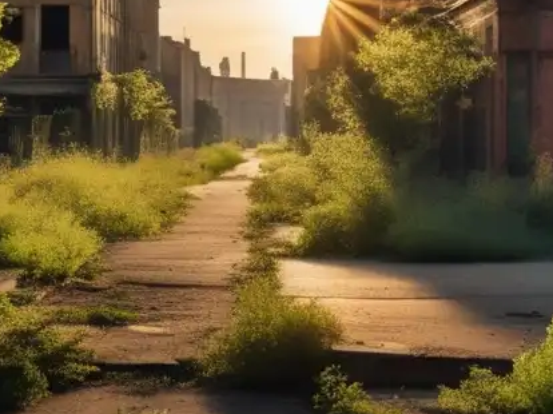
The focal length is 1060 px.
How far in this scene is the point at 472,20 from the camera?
24.4 metres

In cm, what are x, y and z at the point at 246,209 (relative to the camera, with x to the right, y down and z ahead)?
(-66, 3, 2323)

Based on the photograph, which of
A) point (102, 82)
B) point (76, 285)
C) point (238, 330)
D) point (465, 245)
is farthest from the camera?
point (102, 82)

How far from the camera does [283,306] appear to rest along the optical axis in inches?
313

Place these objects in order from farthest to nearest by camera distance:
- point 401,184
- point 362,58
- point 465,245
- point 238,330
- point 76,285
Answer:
point 362,58 > point 401,184 > point 465,245 > point 76,285 > point 238,330

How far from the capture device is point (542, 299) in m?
10.8

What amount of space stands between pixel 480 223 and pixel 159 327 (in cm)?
734

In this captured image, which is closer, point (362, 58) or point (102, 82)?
point (362, 58)

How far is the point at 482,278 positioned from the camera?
12316 millimetres

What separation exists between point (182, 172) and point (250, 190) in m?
7.04

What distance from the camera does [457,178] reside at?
1010 inches

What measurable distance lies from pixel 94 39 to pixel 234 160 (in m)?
14.0

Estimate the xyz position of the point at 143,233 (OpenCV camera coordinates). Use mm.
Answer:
(-2161, 421, 17197)

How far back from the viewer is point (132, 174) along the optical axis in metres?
24.0

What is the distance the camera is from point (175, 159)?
3706cm

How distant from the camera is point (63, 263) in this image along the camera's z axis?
12104mm

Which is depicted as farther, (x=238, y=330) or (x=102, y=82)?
(x=102, y=82)

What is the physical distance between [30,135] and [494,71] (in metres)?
18.7

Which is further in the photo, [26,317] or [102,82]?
[102,82]

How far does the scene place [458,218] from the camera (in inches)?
607

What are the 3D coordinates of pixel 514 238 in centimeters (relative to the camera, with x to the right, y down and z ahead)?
(322, 41, 1478)

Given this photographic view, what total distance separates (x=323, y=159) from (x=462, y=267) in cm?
869

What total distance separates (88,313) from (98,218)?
7468mm
